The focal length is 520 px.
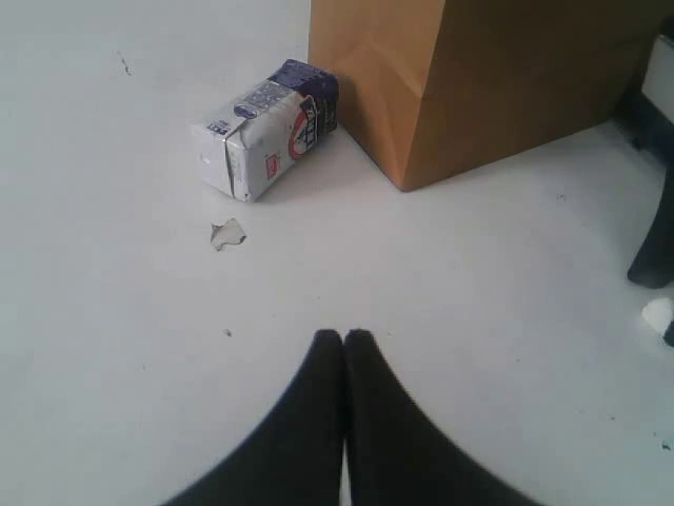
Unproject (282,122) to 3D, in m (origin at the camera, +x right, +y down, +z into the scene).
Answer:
(-0.032, -0.065, 0.317)

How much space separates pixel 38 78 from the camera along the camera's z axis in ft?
1.359

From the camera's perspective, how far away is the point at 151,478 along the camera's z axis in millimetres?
210

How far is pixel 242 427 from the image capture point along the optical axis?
0.747ft

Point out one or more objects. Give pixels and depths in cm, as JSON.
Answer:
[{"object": "small white-blue carton", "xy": [268, 142], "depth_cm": 30.9}, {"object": "small pale chip", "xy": [228, 234], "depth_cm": 30.9}, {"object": "brown paper bag", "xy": [474, 84], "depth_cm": 30.2}]

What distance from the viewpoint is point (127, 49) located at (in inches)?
18.06

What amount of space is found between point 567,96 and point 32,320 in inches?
13.94

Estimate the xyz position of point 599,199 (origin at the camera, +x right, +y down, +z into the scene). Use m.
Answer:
(0.181, -0.020, 0.359)

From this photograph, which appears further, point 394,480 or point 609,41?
point 609,41

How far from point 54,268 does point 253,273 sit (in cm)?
10.6

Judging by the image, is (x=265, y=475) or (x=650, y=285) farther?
(x=650, y=285)

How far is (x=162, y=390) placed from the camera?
237 millimetres

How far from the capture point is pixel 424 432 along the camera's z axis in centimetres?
7.7

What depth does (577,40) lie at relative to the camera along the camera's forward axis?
319 millimetres

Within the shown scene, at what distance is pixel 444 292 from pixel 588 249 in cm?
10.3

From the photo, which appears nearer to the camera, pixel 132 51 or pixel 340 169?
pixel 340 169

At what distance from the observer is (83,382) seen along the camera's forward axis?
0.237 m
